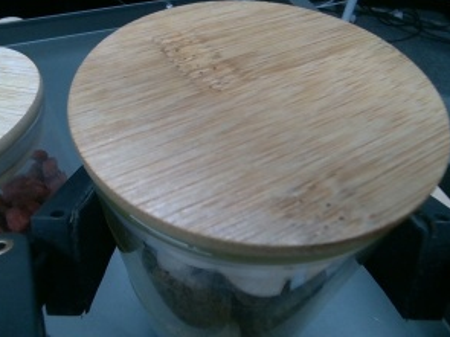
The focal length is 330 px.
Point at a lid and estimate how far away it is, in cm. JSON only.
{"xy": [260, 125], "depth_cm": 6.2}
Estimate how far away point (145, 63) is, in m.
0.074
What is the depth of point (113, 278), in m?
0.149
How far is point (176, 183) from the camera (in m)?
0.054
